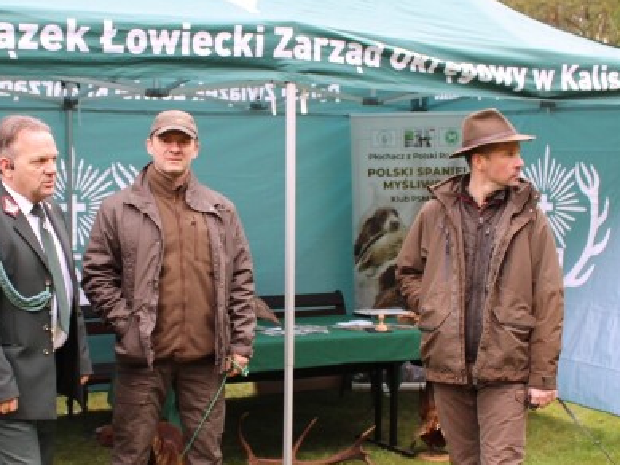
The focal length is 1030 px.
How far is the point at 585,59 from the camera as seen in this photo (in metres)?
5.44

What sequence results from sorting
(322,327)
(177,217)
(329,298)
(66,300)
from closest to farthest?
(66,300) → (177,217) → (322,327) → (329,298)

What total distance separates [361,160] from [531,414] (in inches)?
89.9

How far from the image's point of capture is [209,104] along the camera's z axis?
7.91 meters

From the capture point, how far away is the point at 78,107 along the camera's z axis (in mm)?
7338

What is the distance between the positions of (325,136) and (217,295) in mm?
4197

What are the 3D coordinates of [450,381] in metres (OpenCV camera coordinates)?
(0.52, 0.55, 3.87)

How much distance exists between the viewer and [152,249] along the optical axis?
13.7 ft

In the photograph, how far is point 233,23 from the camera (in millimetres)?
4466

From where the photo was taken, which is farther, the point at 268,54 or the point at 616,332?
the point at 616,332

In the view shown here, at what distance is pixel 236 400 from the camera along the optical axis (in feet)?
26.0

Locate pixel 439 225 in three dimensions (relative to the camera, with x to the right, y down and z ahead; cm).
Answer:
(49, -3, 402)

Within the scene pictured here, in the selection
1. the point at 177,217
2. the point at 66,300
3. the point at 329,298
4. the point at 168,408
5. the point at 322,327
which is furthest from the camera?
the point at 329,298

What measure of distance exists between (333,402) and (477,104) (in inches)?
98.2

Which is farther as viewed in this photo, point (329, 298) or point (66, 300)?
point (329, 298)

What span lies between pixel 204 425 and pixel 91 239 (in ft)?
3.06

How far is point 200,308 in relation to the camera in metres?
4.28

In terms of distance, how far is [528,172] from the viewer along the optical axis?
7.54 m

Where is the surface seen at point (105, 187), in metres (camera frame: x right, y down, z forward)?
(-1.51, -0.34, 7.57)

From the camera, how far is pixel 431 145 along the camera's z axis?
308 inches

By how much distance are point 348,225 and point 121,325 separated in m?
4.53

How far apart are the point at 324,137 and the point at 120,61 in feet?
13.7

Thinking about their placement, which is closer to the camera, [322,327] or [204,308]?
[204,308]
